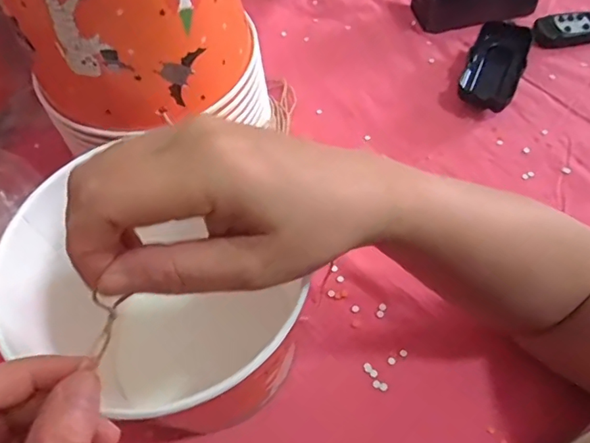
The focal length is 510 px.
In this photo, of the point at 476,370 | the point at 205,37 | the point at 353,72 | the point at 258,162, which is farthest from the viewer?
the point at 353,72

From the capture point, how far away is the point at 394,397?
13.83 inches

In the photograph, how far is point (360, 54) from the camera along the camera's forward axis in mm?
547

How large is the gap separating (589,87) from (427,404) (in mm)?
361

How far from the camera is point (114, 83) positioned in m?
0.31

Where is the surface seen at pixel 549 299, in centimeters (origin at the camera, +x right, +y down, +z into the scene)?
(15.1, 4.6, 29.9)

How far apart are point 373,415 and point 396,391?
2.4 cm

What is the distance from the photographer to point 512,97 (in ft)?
1.60

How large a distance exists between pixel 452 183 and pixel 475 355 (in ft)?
0.51

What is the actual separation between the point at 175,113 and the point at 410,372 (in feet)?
0.78

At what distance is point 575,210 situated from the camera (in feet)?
1.41

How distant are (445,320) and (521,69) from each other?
11.06 inches

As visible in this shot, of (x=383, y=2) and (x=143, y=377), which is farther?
(x=383, y=2)

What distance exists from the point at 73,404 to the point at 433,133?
39.2 centimetres

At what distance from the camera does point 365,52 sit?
21.63 inches

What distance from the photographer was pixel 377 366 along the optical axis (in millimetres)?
363

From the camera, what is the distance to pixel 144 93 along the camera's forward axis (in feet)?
1.05

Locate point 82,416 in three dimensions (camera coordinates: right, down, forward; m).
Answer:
(-0.075, 0.069, 0.184)

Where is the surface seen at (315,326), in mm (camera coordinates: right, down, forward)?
(15, 78, 380)

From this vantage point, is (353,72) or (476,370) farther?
(353,72)

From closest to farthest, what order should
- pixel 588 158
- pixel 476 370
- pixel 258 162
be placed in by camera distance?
1. pixel 258 162
2. pixel 476 370
3. pixel 588 158

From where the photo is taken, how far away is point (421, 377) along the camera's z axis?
357 millimetres
